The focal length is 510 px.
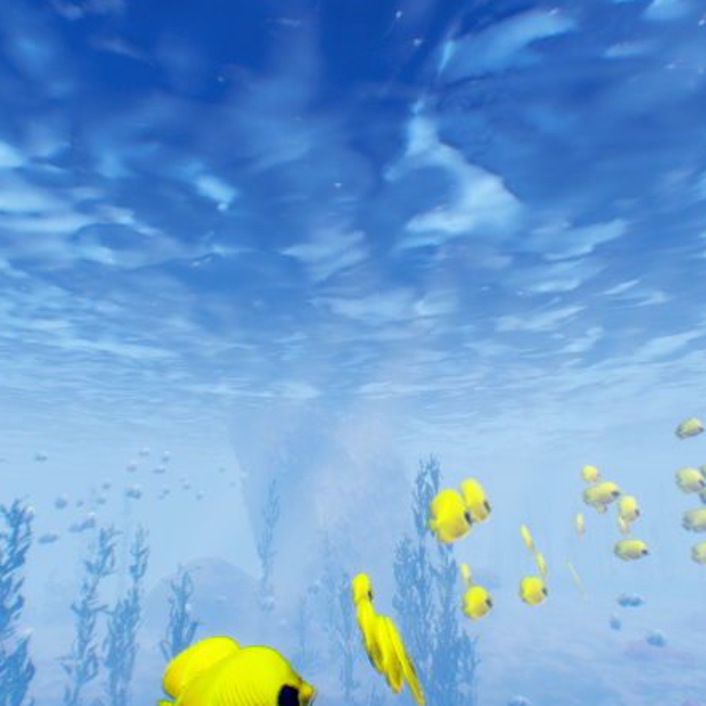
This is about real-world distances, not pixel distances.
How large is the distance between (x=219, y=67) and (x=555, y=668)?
2231 cm

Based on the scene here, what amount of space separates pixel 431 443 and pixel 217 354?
29.6 metres

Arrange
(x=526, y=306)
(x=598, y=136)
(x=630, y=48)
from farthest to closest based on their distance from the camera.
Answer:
(x=526, y=306), (x=598, y=136), (x=630, y=48)

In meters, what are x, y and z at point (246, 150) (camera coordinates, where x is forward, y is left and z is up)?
(10.46, 2.10, 3.96)

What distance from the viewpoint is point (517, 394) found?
29476mm

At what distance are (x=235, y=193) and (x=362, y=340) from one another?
391 inches

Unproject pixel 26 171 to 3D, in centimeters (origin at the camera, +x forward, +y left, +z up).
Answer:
(1106, 677, 372)

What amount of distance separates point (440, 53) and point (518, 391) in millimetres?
23007

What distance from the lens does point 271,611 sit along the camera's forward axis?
25618 millimetres

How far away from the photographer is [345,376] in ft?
84.5

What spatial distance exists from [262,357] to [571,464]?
56.4 m

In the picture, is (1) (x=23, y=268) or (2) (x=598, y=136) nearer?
(2) (x=598, y=136)

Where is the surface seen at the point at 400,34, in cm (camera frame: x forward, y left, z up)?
(807, -73, 480)

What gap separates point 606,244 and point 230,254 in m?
10.2

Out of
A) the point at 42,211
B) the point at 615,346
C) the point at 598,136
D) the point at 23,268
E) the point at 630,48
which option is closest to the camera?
the point at 630,48

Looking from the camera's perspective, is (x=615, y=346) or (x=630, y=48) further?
(x=615, y=346)

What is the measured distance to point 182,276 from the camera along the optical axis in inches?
610

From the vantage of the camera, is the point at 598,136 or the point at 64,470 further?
the point at 64,470

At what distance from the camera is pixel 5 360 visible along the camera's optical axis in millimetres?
22995

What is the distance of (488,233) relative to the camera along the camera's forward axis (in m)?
13.3

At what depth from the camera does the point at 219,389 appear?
27957 mm

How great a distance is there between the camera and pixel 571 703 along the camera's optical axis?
16.2 metres

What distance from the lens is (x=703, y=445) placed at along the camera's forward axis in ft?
165
